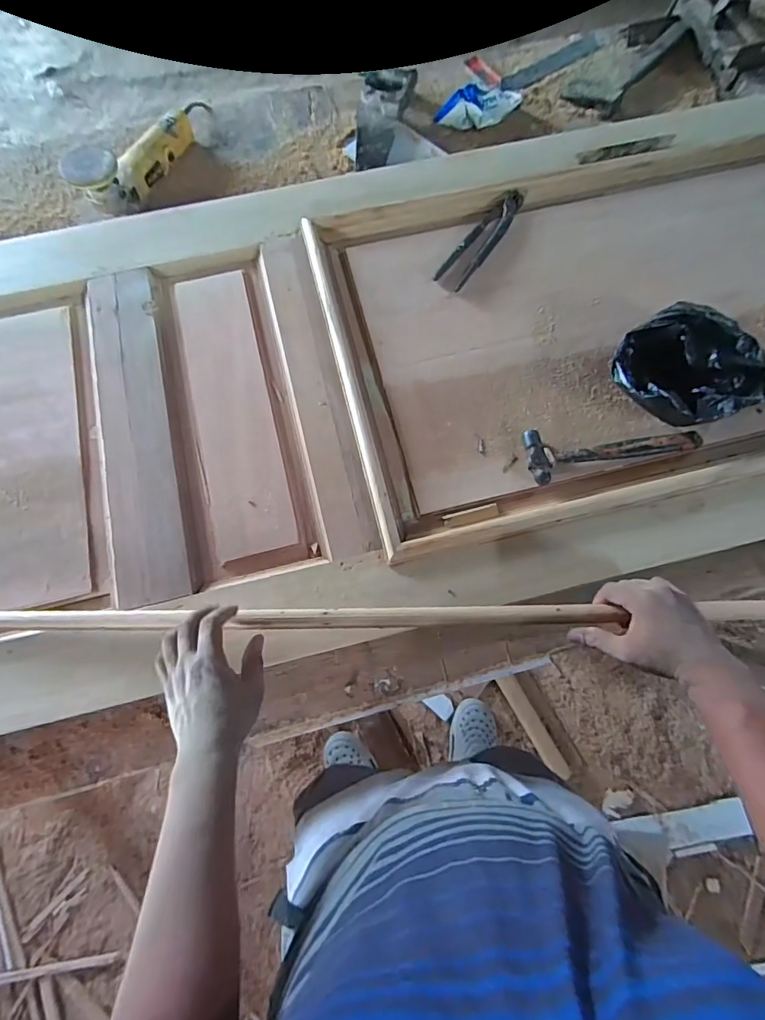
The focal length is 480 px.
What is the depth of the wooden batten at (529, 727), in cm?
134.8
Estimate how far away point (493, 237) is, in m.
0.77
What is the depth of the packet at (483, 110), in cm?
96.7
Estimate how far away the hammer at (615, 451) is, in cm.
66.5
